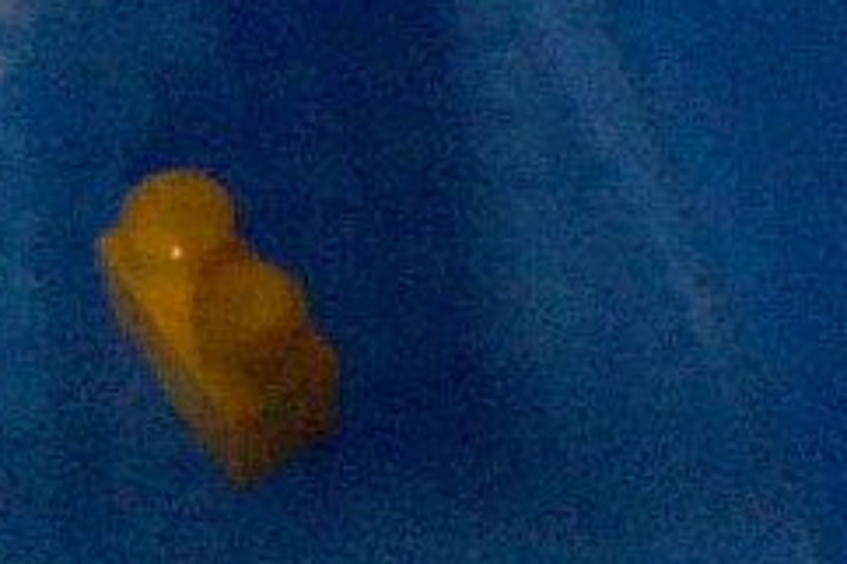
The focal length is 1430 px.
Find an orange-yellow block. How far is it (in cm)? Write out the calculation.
Pixel: (215, 313)
Endpoints: (135, 190), (301, 446)
Apparent span = sqrt((301 - 135)^2 + (446 - 190)^2) = 305 px
True span ≈ 7.6 cm
Depth = focal length * true span / apparent span = 1430 * 7.6 / 305 = 35.6 cm
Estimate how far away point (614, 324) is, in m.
0.40
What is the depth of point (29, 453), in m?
0.37
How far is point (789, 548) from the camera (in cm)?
36.1
